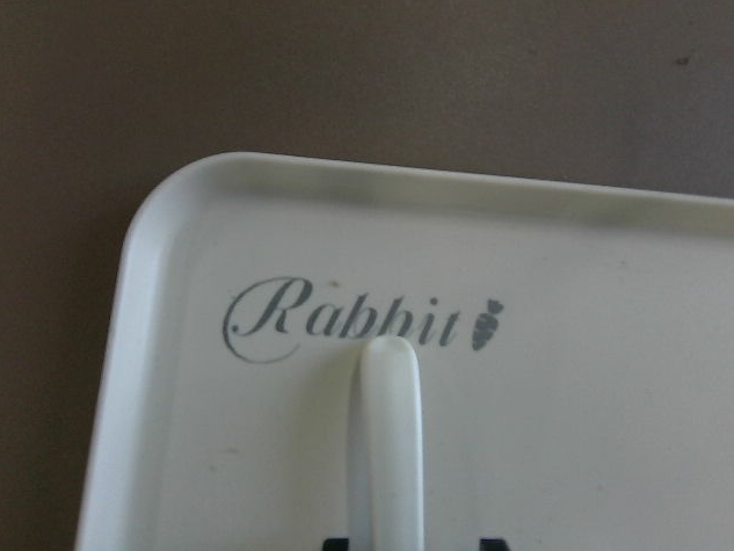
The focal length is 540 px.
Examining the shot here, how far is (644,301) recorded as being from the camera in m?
0.176

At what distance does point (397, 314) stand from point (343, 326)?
1.7 cm

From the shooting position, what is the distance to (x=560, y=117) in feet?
0.613

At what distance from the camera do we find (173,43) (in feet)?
0.606

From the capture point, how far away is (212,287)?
16.9 centimetres

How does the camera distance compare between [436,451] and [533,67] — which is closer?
[436,451]

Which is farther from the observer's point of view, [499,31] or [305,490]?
[499,31]

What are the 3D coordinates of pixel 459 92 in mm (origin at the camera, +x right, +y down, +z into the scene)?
(32, -64, 187)

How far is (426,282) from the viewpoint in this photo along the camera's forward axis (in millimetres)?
173

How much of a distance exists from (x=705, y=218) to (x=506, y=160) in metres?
0.069

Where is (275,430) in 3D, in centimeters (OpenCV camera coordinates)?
(-2.8, 4.7, 16.3)

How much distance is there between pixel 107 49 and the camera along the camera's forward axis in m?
0.183

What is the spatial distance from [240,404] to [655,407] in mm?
130

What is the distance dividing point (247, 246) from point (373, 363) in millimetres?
55

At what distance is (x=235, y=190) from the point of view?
17.2 cm

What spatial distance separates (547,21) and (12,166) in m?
0.191

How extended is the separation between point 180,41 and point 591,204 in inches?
5.91

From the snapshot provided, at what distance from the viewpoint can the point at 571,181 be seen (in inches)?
7.21

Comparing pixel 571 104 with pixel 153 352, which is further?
pixel 571 104

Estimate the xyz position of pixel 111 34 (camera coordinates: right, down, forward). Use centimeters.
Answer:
(-8.8, -8.3, 18.4)

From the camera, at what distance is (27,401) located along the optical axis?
163 mm
